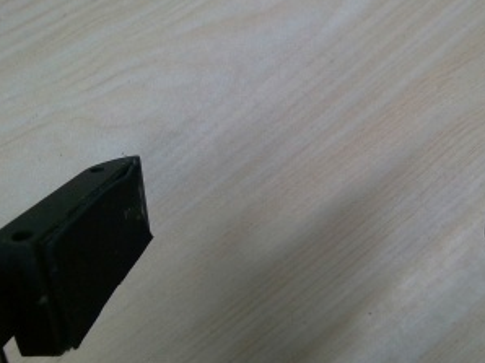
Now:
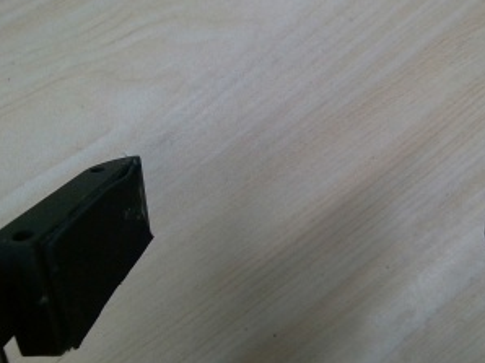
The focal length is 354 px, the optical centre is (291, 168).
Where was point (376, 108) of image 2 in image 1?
[357, 151]
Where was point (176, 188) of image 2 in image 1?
[156, 236]
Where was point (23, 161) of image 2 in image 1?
[0, 212]
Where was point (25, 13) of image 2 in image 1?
[3, 60]
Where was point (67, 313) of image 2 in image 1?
on the gripper
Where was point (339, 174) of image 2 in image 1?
[320, 220]
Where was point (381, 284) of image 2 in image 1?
[363, 331]
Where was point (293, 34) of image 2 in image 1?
[274, 77]
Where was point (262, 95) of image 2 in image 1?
[243, 140]
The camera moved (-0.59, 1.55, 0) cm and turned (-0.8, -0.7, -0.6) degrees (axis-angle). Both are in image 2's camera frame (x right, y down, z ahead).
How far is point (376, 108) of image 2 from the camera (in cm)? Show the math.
In image 1: (357, 151)
Lens distortion: small
Without the rotation = (357, 151) rotated by (0.8, 0.7, 0.6) degrees = (362, 147)
Shift in y = 147 - 108 = 39 px
Pixels from centre = 147 - 168 = -21 px
Depth = (focal length * move down - pixels from centre * move ahead) / shift = (354 * 1.55 - (-21) * 0) / 39 = (548.7 - 0) / 39 = 548.7 / 39 = 14.1 cm
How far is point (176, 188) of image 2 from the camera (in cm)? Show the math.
In image 1: (156, 236)
Lens distortion: small
Without the rotation = (156, 236) rotated by (0.8, 0.7, 0.6) degrees = (161, 229)
Shift in y = 229 - 188 = 41 px
Pixels from centre = 229 - 168 = 61 px
Depth = (focal length * move down - pixels from centre * move ahead) / shift = (354 * 1.55 - 61 * 0) / 41 = (548.7 - 0) / 41 = 548.7 / 41 = 13.4 cm
